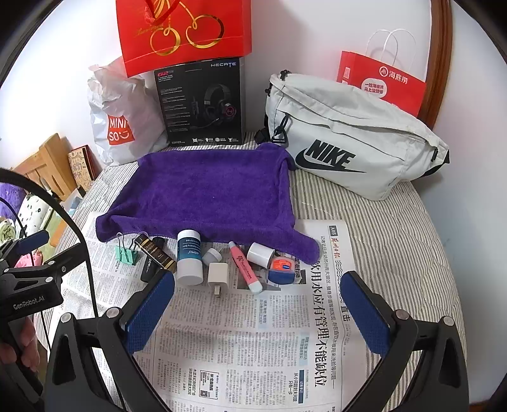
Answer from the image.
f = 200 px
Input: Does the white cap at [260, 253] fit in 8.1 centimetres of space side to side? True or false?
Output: true
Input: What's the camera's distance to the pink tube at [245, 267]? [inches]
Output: about 10.1 inches
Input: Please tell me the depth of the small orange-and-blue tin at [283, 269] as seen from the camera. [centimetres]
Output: about 24.8 centimetres
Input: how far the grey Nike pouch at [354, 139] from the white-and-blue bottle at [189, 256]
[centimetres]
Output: about 33.2 centimetres
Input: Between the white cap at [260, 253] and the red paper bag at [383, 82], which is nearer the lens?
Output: the white cap
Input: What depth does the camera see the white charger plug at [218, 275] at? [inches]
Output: about 9.3 inches
